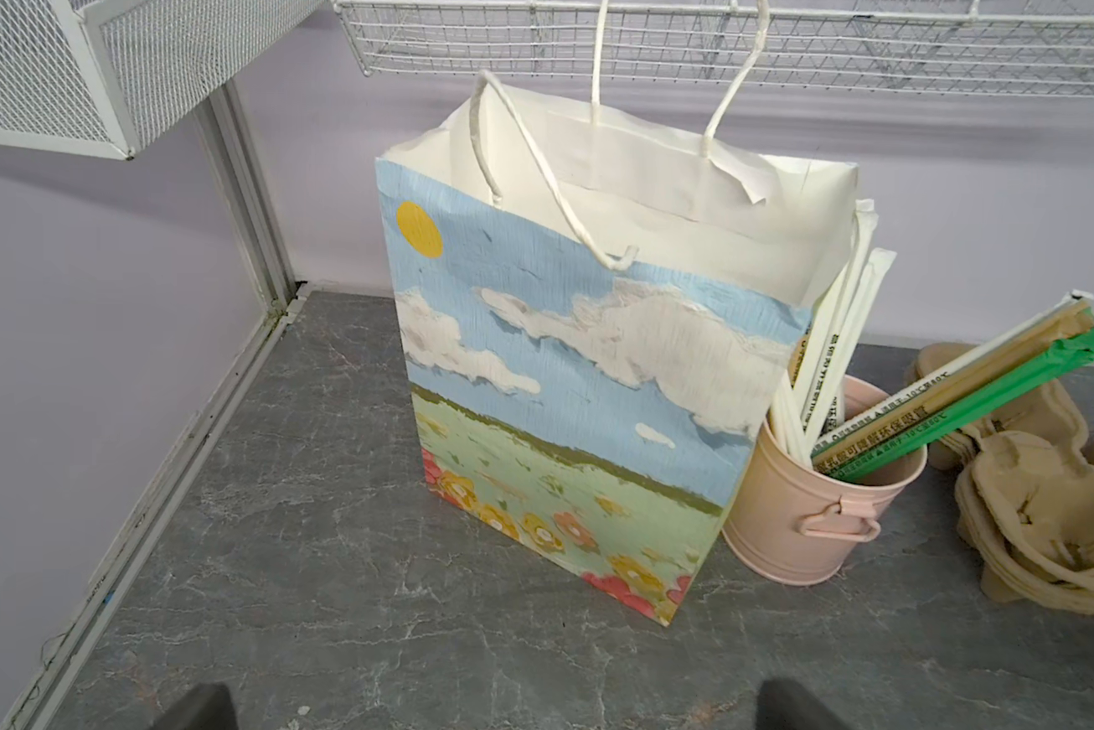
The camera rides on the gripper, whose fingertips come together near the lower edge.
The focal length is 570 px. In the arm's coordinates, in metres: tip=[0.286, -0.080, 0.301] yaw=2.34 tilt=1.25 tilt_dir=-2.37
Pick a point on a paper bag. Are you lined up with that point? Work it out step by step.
Paper bag: at (573, 389)
Spot straight below the gripper: below the picture
Gap right in the picture ≈ 0.050 m
Gap up in the picture ≈ 0.180 m
Picture right, in the arm's axes = (cos(yaw), sin(yaw)) = (cos(2.34), sin(2.34)) = (-0.696, 0.718)
Picture up, in the arm's axes = (-sin(yaw), cos(yaw)) = (-0.718, -0.696)
Move = gap right · picture right + gap up · picture up = 0.050 · (-0.696, 0.718) + 0.180 · (-0.718, -0.696) = (-0.164, -0.089) m
Target = tip + move = (0.286, -0.080) + (-0.164, -0.089) = (0.122, -0.169) m
Distance to move = √((-0.164)² + (-0.089)²) = 0.187 m
Lined up (within 0.02 m)? 0.187 ≥ 0.02, so no
